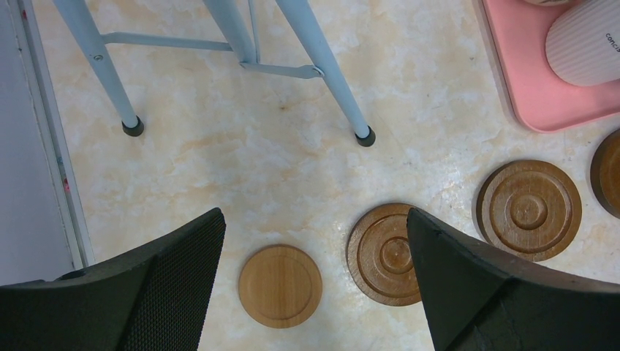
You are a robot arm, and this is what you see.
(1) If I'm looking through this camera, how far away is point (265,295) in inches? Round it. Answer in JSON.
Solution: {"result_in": 13}
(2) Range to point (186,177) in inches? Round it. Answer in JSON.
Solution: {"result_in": 13}
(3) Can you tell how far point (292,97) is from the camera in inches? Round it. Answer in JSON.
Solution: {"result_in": 14}
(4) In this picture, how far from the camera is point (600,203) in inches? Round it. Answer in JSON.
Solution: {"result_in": 14}
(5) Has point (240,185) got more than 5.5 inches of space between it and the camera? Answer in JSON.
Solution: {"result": true}
